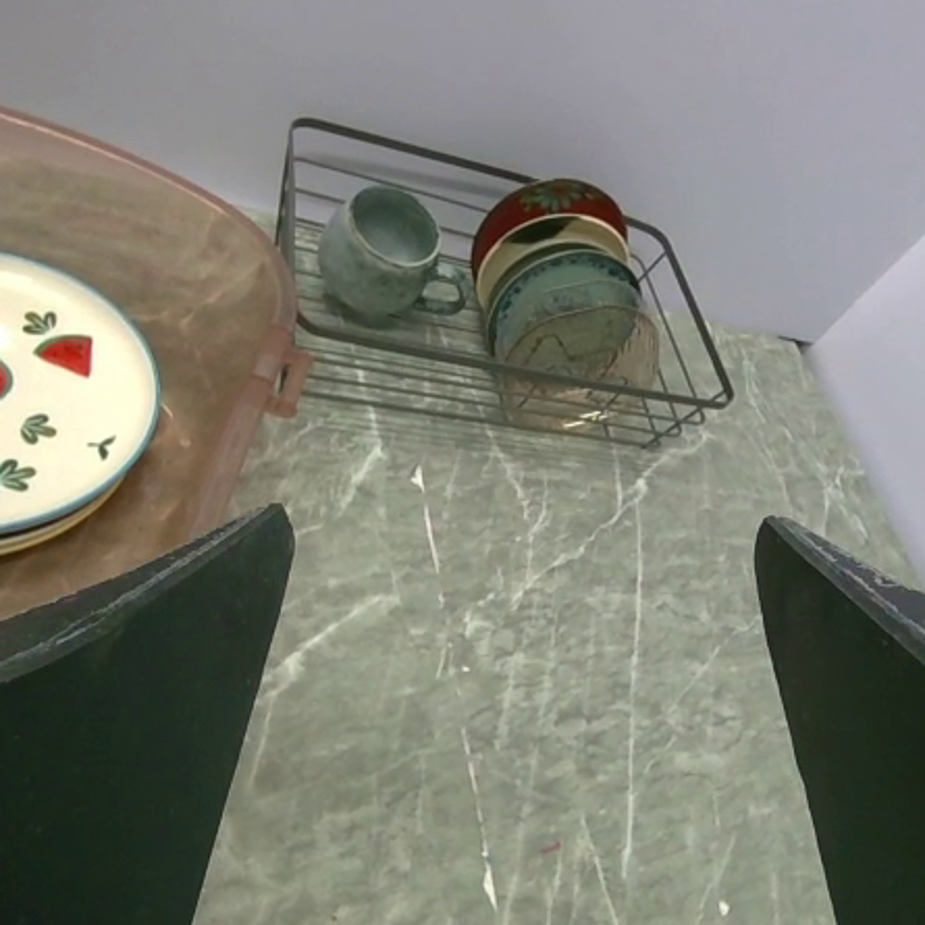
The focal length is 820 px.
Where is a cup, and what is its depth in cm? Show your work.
Location: (381, 244)
Endpoints: (382, 188), (396, 314)
Size in pixels = √((396 − 382)² + (314 − 188)²) = 127 px
Actual size ≈ 10.5 cm
Distance = focal length × actual size ÷ size in pixels = 820 × 10.5 ÷ 127 = 67.8 cm
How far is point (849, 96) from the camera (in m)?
0.812
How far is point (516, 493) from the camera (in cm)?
70.4
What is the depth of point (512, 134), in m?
0.760
